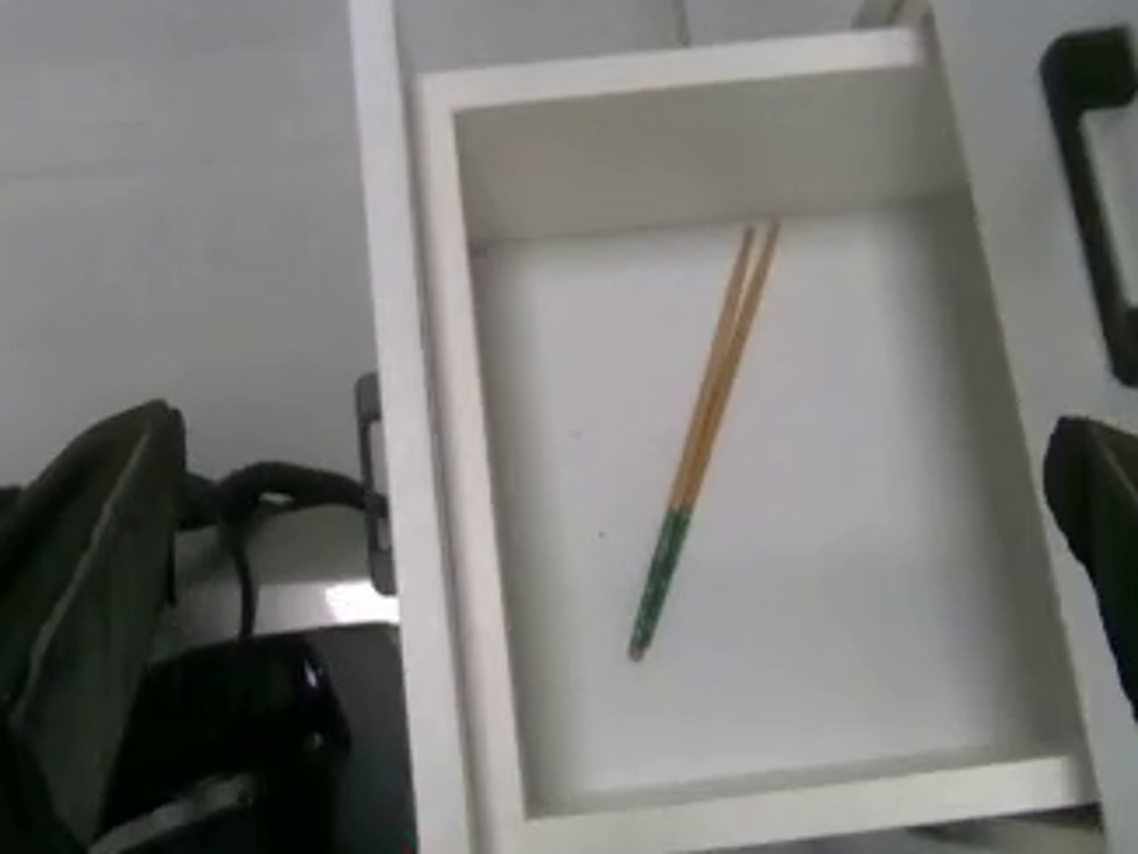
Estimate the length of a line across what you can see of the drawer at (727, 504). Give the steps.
Physical size ≈ 32.5 cm
Endpoints: (688, 50), (756, 841)
Apparent size = √((756 - 688)² + (841 - 50)²) = 794 px
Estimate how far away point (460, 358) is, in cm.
46.4
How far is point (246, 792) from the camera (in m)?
0.757
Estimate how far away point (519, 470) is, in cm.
59.3
